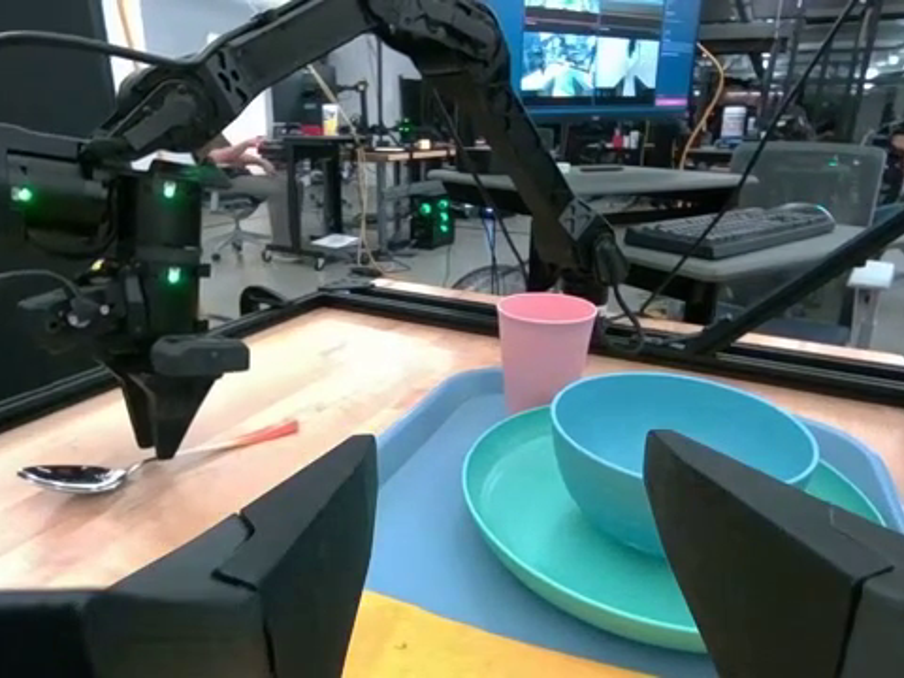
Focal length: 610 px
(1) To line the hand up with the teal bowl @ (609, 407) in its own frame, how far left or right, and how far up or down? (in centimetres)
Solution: 10.2 cm right; 13.3 cm down
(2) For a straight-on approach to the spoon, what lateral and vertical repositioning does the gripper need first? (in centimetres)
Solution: 27.2 cm left; 17.5 cm down
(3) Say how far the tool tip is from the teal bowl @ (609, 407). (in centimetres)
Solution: ~33.9 cm
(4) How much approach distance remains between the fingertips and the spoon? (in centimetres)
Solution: ~26.6 cm
